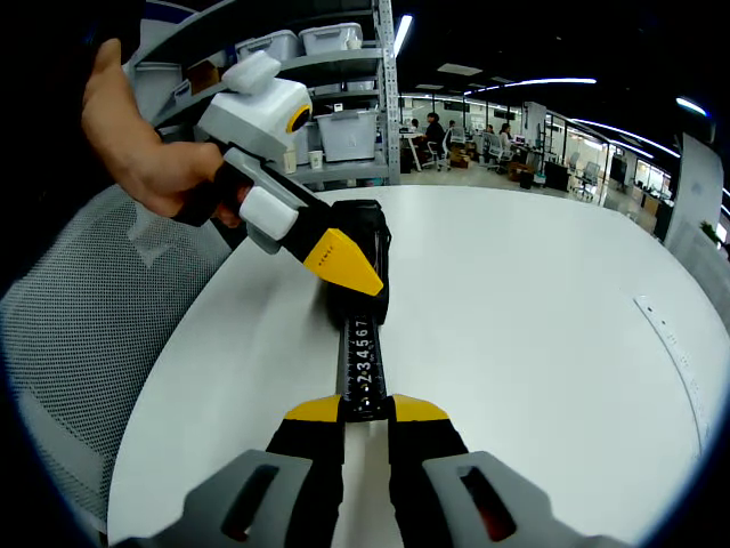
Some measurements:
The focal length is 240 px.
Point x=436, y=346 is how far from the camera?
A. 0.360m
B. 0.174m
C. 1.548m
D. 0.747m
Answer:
B
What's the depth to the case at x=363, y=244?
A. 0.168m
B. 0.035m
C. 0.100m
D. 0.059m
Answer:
A
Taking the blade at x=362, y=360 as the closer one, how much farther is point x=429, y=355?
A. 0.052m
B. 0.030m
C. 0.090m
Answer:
B
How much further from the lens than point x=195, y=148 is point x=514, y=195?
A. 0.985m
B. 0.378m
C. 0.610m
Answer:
B
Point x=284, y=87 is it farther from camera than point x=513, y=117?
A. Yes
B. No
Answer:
B
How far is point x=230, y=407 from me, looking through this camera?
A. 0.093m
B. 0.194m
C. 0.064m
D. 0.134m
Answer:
D
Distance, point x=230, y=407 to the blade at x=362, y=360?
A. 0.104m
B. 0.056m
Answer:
A
